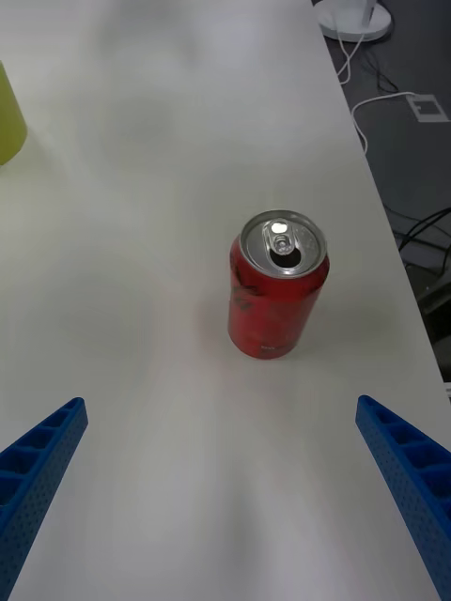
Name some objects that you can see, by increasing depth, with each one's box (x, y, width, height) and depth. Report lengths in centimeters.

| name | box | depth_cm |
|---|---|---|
| red soda can | [228, 210, 102, 149] | 23.0 |
| black cable | [392, 230, 55, 23] | 135.0 |
| white cable | [350, 91, 66, 63] | 162.7 |
| white floor socket | [406, 95, 43, 28] | 171.7 |
| black cable | [362, 47, 38, 47] | 181.7 |
| white cable | [335, 23, 30, 62] | 192.9 |
| white round base | [314, 0, 77, 42] | 203.3 |
| black cable | [375, 0, 22, 42] | 205.7 |

